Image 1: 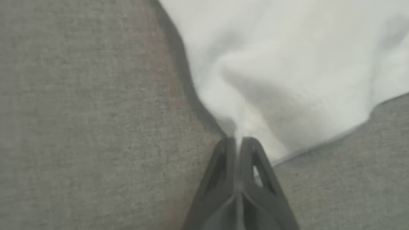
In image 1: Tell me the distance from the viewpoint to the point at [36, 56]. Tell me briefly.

About 0.095 m from the camera.

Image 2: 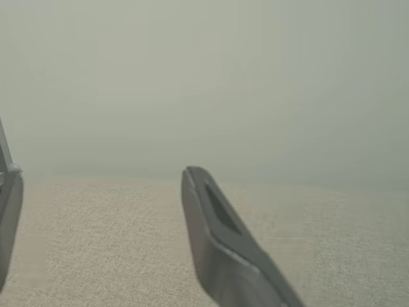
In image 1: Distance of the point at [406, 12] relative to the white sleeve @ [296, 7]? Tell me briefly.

Roughly 0.045 m in a straight line.

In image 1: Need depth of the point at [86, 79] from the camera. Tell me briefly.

The camera is 0.096 m from the point at [86, 79].

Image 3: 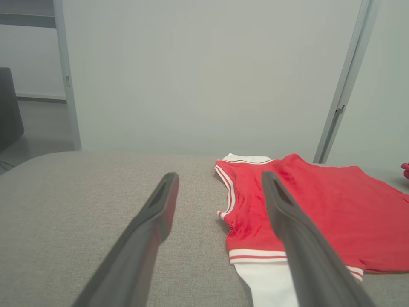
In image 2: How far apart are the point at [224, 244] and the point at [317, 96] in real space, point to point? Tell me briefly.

Somewhere around 0.660 m.

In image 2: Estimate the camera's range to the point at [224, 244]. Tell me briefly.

Somewhere near 0.084 m.

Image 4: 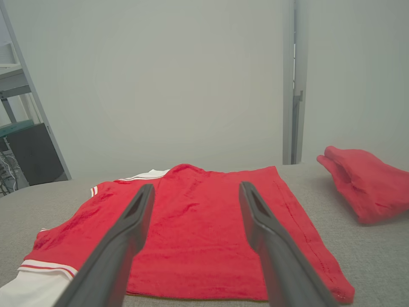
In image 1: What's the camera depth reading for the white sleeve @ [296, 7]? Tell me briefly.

I'd say 0.112 m.

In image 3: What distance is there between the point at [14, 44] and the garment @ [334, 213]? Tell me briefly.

Close to 3.358 m.

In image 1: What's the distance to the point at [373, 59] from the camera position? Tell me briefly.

The point at [373, 59] sits about 0.108 m away.

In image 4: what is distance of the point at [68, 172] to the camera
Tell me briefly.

It's about 0.950 m away.

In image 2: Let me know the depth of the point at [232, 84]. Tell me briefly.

Close to 0.733 m.

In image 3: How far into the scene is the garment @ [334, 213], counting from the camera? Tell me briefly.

The depth is 0.317 m.

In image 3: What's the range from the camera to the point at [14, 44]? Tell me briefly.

2.411 m from the camera.

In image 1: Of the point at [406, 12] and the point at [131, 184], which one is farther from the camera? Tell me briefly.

The point at [406, 12] is deeper.

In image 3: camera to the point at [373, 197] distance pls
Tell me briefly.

It's about 0.380 m away.

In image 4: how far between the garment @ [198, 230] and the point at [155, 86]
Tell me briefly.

Roughly 0.602 m in a straight line.

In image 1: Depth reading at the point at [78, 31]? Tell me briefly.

Close to 0.100 m.

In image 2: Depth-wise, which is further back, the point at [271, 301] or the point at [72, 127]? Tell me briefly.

That's the point at [72, 127].

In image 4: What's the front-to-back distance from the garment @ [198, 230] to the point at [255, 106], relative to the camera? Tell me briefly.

Approximately 0.442 m.

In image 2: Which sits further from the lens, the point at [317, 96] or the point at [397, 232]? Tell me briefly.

The point at [317, 96].

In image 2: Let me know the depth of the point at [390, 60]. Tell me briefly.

I'd estimate 0.669 m.

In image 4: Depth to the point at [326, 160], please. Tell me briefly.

Maybe 0.376 m.

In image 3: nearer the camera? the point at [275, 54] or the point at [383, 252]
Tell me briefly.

The closer one is the point at [383, 252].

